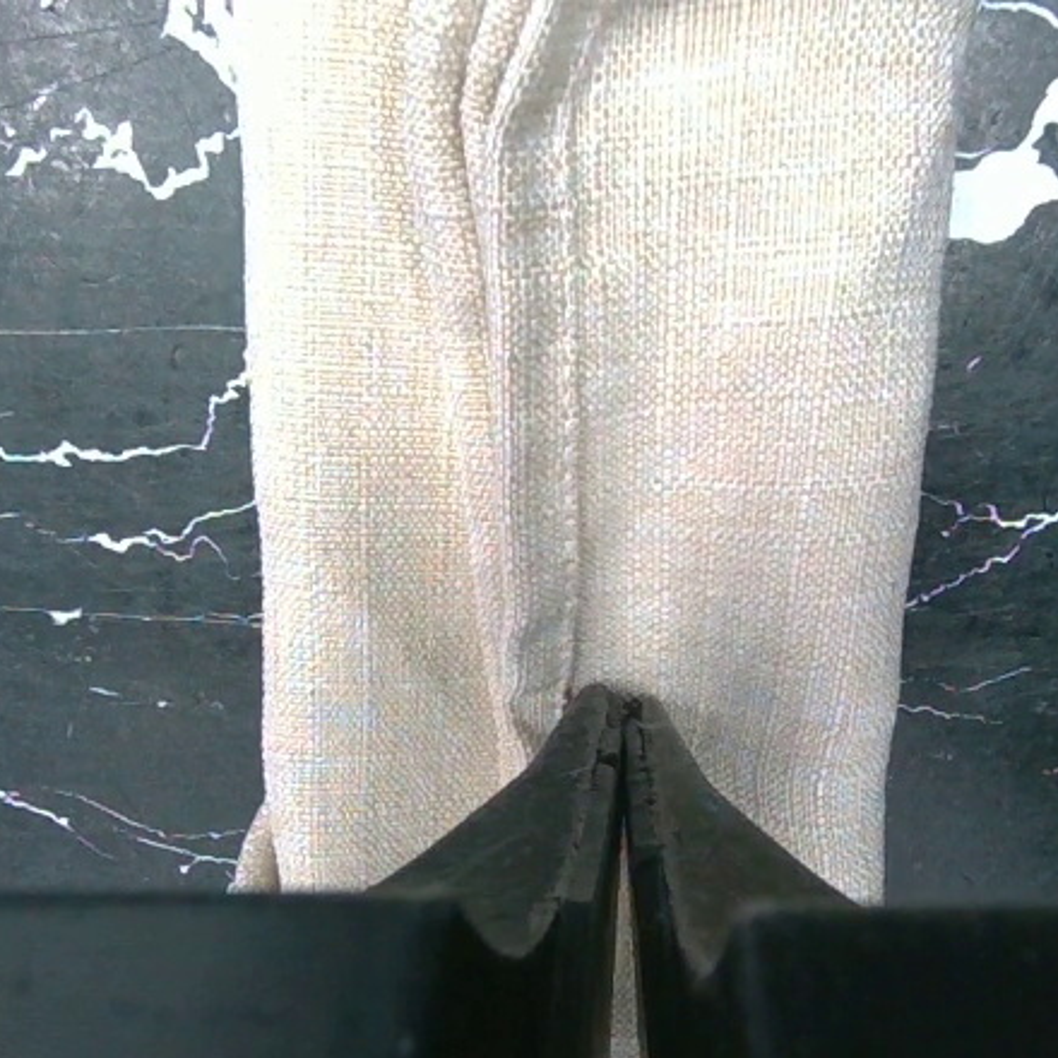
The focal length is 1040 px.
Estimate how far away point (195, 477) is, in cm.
14.2
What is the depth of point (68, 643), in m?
0.15
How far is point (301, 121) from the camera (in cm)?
12.0
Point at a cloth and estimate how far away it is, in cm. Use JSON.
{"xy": [595, 198], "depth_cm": 12.1}
